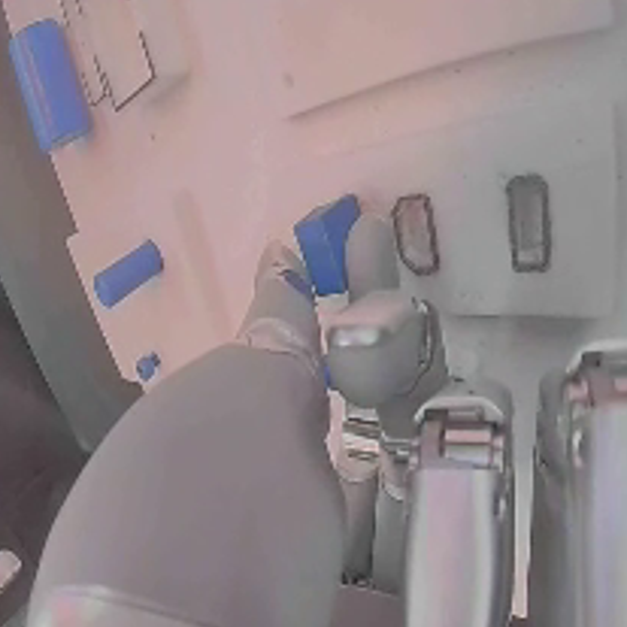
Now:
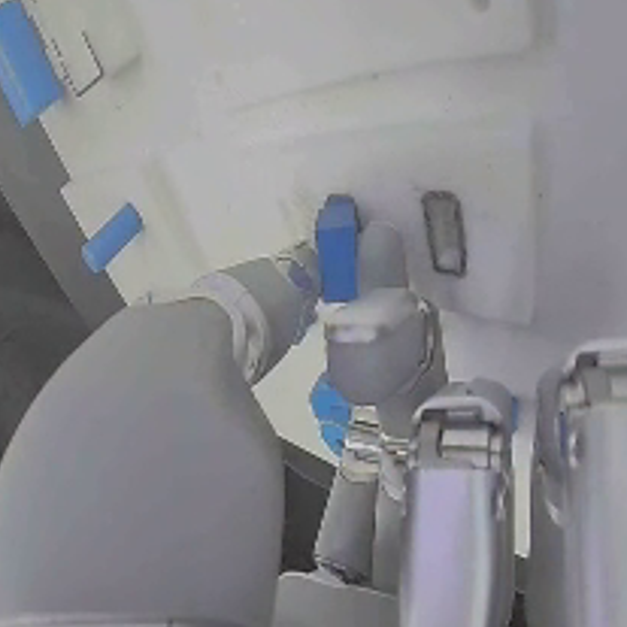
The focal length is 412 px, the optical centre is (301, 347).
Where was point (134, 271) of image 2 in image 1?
[140, 321]
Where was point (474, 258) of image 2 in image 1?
[557, 250]
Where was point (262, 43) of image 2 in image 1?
[345, 36]
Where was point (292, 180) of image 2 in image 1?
[356, 190]
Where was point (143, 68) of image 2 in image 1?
[193, 84]
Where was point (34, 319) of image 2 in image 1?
[7, 410]
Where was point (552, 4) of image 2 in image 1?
out of view
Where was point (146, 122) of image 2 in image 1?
[184, 148]
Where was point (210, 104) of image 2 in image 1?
[268, 116]
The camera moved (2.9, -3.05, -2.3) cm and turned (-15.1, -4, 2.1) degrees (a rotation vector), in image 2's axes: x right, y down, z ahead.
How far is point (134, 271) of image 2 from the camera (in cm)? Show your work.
Same point in image 1: (140, 321)
Lens distortion: too large to triangulate
Estimated depth ≈ 28.6 cm
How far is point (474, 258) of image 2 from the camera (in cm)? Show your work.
Same point in image 1: (557, 250)
Lens distortion: too large to triangulate
Estimated depth ≈ 11.3 cm
